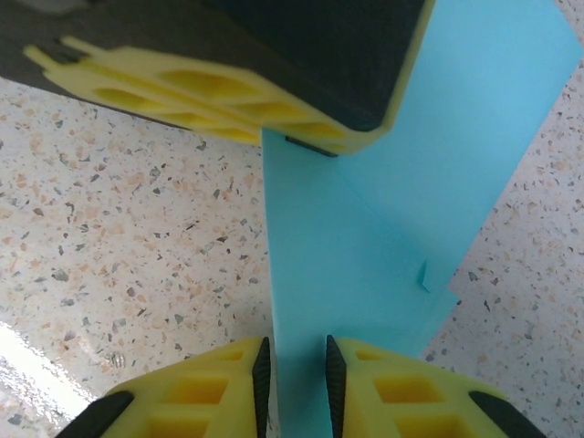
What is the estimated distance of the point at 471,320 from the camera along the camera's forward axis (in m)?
0.132

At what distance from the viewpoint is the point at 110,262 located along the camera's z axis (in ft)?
0.358

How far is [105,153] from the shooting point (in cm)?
11.4

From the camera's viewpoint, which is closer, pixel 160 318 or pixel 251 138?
pixel 251 138

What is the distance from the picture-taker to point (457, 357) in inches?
5.04

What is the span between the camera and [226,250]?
0.385 ft

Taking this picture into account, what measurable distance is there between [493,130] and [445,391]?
0.120 metres

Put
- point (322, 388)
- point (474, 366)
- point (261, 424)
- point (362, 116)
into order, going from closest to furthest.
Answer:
point (362, 116) → point (261, 424) → point (322, 388) → point (474, 366)

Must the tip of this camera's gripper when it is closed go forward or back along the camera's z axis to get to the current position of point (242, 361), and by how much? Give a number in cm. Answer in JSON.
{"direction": "back", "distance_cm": 1.8}

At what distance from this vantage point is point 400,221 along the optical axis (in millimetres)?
125

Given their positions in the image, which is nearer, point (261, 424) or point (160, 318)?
point (261, 424)

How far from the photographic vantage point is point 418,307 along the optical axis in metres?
0.124

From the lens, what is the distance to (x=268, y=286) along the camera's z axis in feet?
0.388

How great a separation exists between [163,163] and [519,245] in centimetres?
13.8

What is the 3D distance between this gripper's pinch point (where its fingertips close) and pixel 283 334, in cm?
0.7

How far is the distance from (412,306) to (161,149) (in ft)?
0.330

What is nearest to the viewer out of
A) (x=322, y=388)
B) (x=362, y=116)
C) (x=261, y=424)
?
(x=362, y=116)

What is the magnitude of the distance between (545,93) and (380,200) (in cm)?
10.1

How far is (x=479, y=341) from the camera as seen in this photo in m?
0.131

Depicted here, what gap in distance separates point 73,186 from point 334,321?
9.1 cm

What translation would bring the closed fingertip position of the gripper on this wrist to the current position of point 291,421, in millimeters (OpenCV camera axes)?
(-2, 20, 5)

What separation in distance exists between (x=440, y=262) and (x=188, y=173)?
95 millimetres

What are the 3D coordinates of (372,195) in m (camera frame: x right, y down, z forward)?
(0.027, -0.009, 0.121)

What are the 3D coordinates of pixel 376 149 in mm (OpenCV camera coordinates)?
(29, -25, 124)

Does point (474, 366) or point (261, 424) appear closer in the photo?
point (261, 424)

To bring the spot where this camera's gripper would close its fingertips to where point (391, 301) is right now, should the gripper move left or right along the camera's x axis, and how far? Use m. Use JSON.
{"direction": "right", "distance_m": 0.032}

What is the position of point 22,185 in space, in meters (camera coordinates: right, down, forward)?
(-0.083, -0.011, 0.108)
